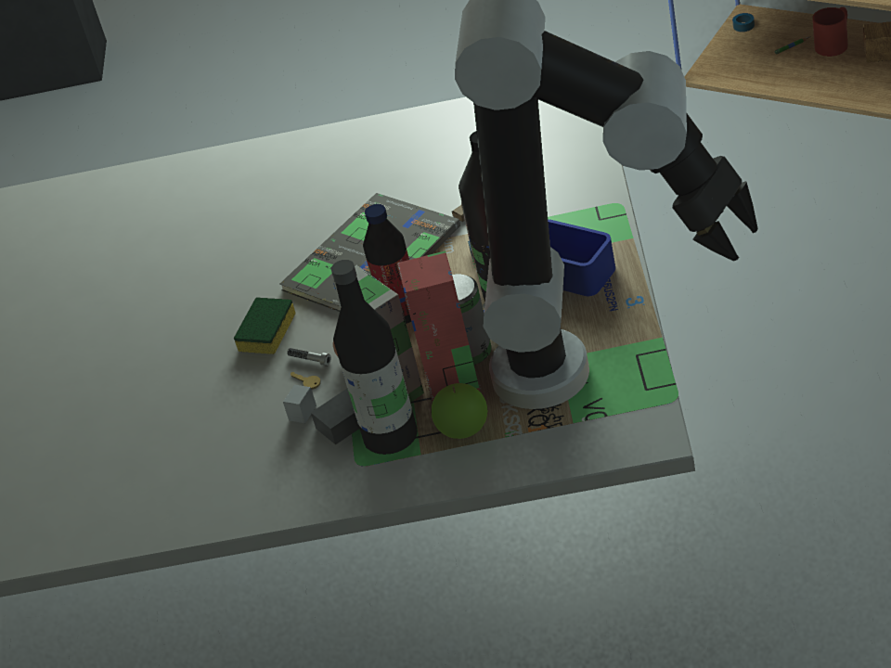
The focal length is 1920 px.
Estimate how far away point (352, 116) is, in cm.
438.0
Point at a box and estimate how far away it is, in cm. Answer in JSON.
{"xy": [437, 321], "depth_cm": 254.5}
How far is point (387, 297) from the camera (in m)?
2.57
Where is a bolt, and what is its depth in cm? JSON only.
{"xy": [311, 356], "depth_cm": 276.9}
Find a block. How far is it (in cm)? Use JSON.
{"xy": [299, 404], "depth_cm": 266.2}
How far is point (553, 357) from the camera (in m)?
2.60
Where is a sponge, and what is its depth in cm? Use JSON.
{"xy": [264, 326], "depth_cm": 281.7}
